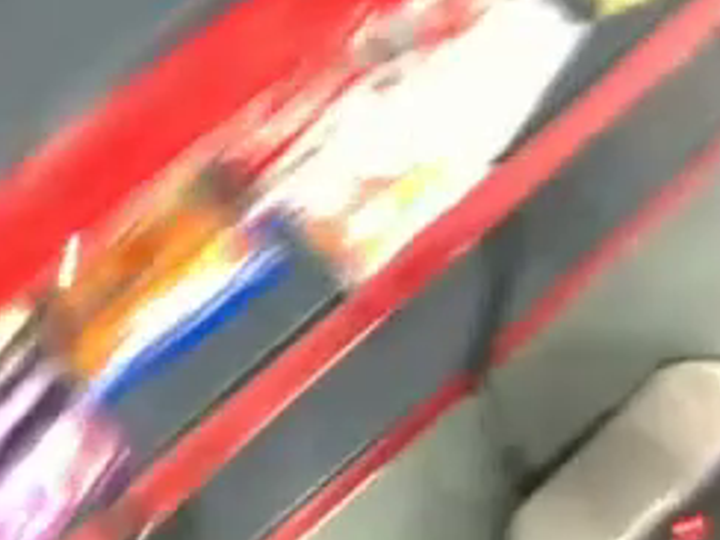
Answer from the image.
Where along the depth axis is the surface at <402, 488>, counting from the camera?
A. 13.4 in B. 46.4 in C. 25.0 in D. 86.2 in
B. 46.4 in
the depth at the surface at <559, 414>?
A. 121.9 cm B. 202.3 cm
A. 121.9 cm
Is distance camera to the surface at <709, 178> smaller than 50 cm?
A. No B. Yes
A. No
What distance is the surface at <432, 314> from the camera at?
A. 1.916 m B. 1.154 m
B. 1.154 m
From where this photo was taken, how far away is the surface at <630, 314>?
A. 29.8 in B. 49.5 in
B. 49.5 in
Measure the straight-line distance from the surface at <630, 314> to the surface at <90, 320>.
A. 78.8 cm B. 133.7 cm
A. 78.8 cm
